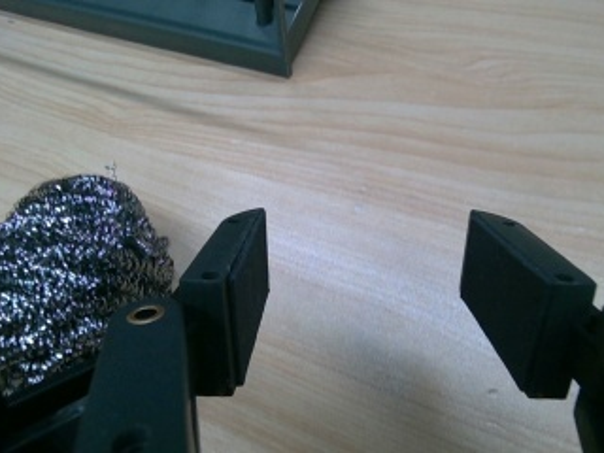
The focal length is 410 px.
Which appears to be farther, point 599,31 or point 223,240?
point 599,31

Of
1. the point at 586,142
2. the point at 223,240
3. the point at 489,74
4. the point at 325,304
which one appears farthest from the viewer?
the point at 489,74

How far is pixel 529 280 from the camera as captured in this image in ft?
0.238

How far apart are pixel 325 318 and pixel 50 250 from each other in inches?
3.26

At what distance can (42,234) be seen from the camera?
0.115 meters

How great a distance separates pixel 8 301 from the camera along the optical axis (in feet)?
0.346

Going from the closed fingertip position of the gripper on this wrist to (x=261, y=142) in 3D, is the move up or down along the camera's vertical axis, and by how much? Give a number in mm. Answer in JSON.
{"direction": "up", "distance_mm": 45}

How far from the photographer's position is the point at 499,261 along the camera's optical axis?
8.3 cm

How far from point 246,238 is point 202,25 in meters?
0.174

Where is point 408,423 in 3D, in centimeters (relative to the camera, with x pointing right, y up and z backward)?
(3.1, -5.8, -11.8)

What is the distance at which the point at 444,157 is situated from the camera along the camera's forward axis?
17.2 cm

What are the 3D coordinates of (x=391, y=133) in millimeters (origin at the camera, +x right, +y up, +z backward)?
(41, 42, -183)

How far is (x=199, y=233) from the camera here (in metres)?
0.165

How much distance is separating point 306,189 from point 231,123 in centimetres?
5.6

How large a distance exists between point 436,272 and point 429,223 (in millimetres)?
21

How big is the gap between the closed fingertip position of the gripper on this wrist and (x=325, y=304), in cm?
3.8

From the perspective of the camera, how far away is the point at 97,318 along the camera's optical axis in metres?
0.108

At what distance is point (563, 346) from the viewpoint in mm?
70

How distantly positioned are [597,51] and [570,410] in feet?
0.599

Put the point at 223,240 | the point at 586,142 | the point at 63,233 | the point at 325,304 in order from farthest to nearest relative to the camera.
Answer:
the point at 586,142
the point at 325,304
the point at 63,233
the point at 223,240

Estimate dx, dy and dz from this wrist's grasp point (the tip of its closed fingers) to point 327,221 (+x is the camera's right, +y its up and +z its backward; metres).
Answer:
(-0.007, 0.008, -0.049)

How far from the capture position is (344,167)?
176mm

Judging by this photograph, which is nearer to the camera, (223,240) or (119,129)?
(223,240)

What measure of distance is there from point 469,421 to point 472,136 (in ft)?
0.386

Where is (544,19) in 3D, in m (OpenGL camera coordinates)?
(0.136, 0.116, -0.219)

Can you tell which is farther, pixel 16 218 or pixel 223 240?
pixel 16 218

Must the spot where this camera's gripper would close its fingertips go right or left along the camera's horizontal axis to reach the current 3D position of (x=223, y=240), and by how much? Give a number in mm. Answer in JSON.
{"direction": "left", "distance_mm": 33}
